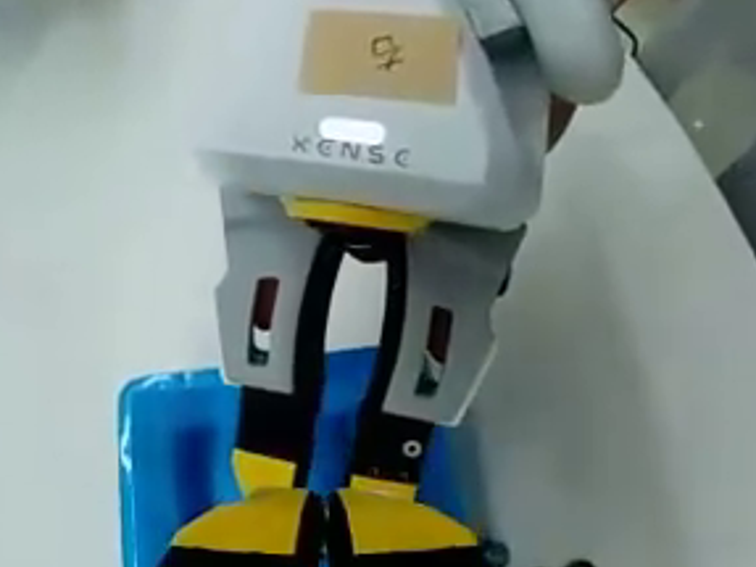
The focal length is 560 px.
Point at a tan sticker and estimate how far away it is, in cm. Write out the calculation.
Position in the image: (356, 54)
Opposite edges: (305, 50), (457, 62)
Span in the image = √((457 - 305)² + (62 - 50)²) = 152 px
Real span ≈ 2.5 cm
Depth = focal length · real span / span in the image = 560 · 2.5 / 152 = 9.2 cm
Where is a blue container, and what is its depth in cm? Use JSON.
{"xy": [177, 415], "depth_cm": 22.5}
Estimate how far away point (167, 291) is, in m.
0.291
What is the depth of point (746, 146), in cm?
35.0
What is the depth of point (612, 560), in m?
0.194
